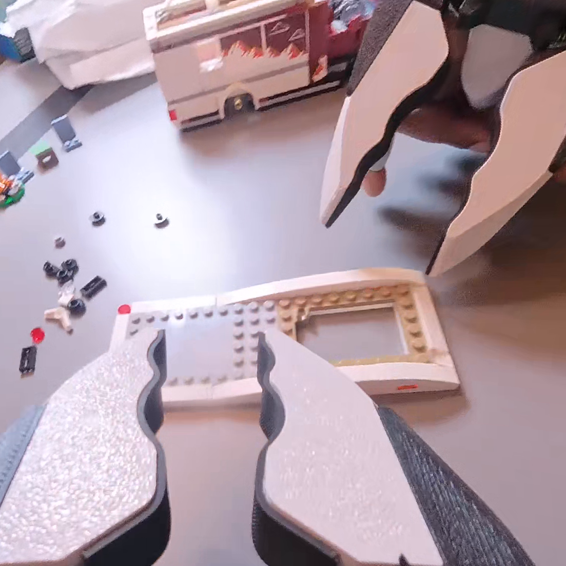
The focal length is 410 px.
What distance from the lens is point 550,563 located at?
13.8 centimetres

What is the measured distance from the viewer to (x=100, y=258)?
263mm

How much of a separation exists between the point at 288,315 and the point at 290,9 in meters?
0.233

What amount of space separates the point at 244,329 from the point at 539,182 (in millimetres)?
134

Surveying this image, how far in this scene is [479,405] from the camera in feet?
0.589

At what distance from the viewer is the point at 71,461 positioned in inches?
2.69

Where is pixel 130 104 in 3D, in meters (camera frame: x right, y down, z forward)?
(-0.148, -0.162, 0.411)

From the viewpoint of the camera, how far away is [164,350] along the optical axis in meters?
0.116

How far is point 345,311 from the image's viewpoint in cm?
21.7

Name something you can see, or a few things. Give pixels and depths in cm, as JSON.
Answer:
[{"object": "grey table", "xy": [254, 200], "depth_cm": 29.0}, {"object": "brick camper van", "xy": [244, 51], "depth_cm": 33.8}, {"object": "studded plastic roof panel", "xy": [249, 321], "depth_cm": 21.0}, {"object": "smooth matt table", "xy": [201, 200], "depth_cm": 29.7}]

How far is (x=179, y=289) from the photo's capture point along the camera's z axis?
0.238 meters

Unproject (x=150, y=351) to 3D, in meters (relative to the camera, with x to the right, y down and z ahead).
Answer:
(-0.037, 0.019, 0.108)

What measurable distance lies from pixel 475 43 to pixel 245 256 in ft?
0.464

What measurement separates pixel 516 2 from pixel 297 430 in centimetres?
19.4

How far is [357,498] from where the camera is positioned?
70mm
